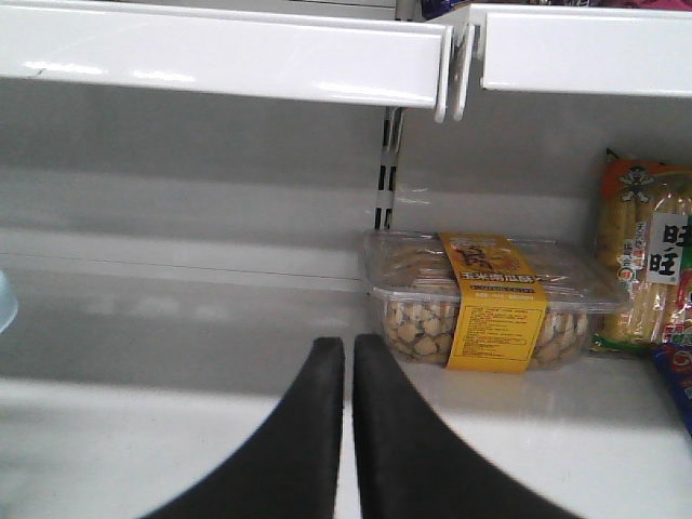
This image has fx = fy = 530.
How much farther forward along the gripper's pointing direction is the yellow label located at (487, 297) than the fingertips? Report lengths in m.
Approximately 0.304 m.
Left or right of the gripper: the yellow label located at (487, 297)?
Right.
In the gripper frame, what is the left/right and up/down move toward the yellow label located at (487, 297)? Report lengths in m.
Right by 0.124 m / down by 0.137 m.
